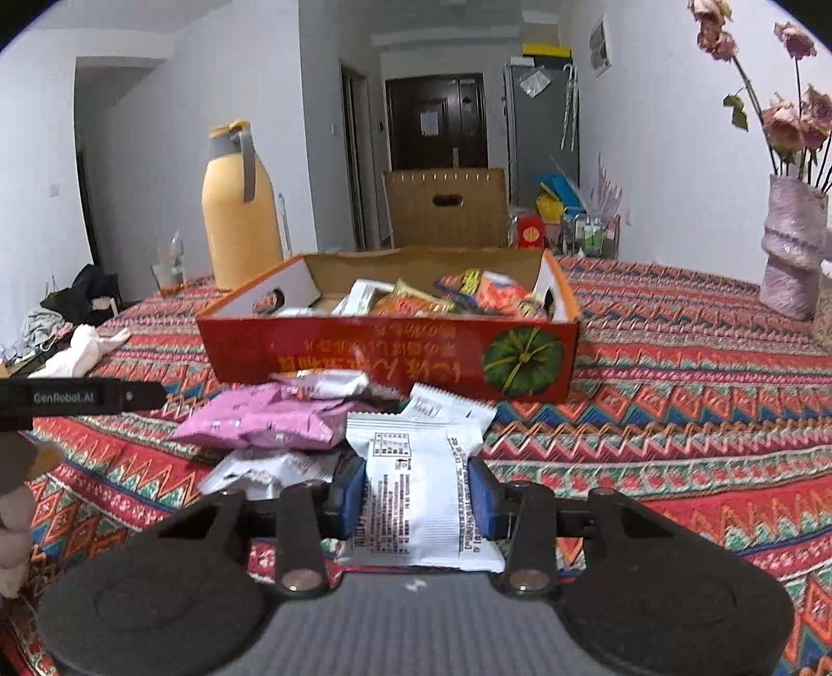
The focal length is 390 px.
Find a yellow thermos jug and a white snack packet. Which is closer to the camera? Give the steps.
Yellow thermos jug: at (238, 195), depth ≈ 55.1 cm
White snack packet: at (429, 402), depth ≈ 26.5 cm
Comparison: 26.5 < 55.1
Answer: white snack packet
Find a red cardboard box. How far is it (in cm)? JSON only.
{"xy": [481, 358], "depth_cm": 27.3}
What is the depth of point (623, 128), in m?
1.45
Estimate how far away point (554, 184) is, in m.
2.31
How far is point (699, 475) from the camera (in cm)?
19.9
